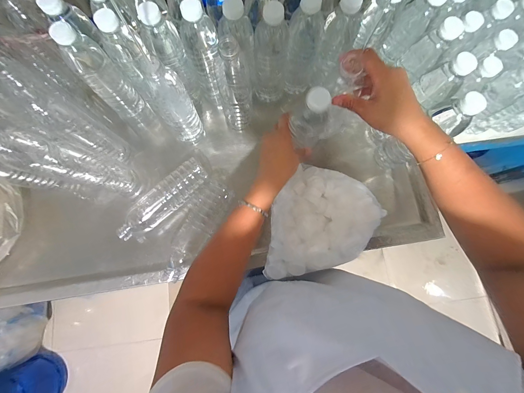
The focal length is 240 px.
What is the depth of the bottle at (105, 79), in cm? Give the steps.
Edge pixels: (51, 24), (160, 136)
True size ≈ 30.4 cm
Size in pixels = √((160 - 51)² + (136 - 24)²) = 156 px
Distance = focal length · true size / size in pixels = 240 · 30.4 / 156 = 46.8 cm
